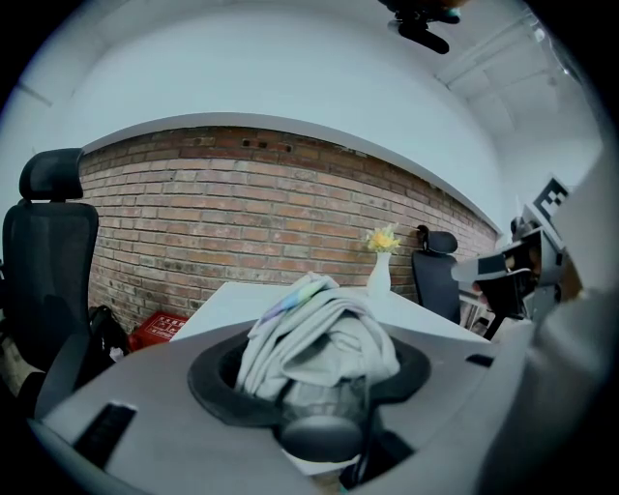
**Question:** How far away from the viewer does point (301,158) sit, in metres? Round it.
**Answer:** 0.62

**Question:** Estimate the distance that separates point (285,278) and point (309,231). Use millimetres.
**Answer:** 241

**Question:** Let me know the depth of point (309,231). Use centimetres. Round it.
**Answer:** 66

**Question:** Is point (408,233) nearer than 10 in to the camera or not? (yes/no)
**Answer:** No.

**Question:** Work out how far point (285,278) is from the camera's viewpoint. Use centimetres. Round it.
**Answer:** 65

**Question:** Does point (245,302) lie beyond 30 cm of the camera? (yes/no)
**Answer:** Yes.

